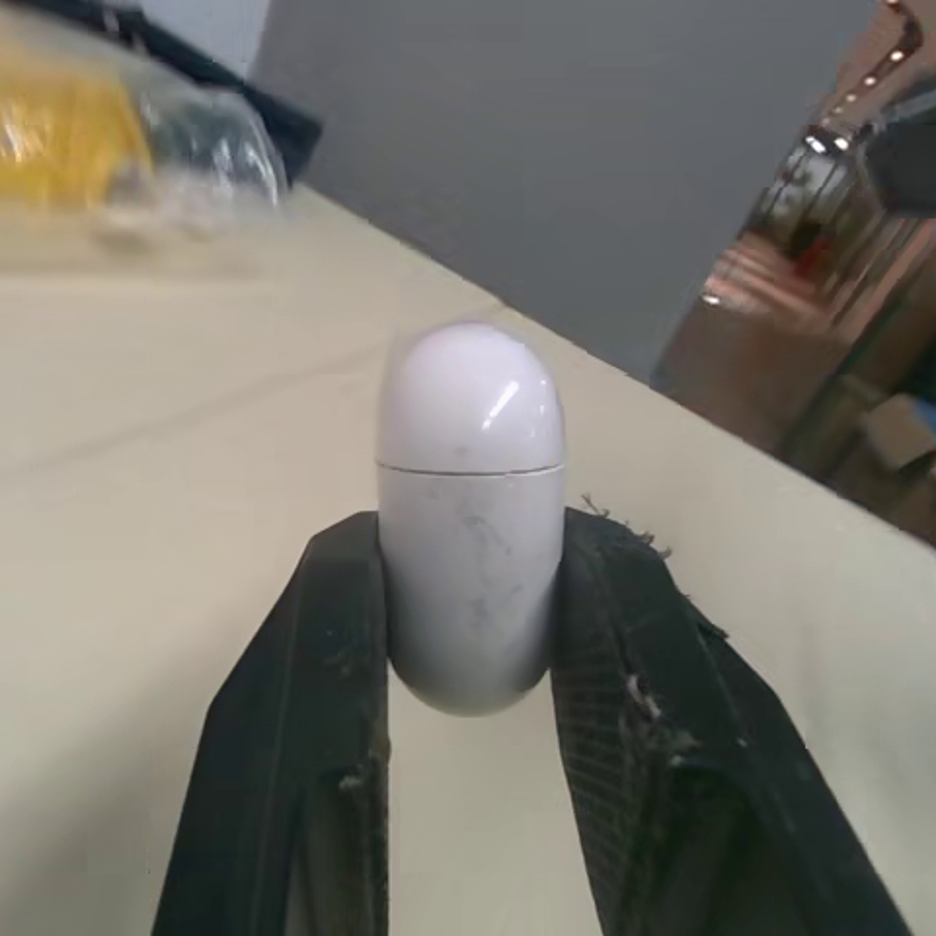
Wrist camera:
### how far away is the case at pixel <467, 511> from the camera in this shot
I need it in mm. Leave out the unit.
75

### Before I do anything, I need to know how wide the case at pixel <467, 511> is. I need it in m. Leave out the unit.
0.019

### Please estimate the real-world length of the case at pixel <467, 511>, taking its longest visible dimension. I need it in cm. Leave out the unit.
4.1

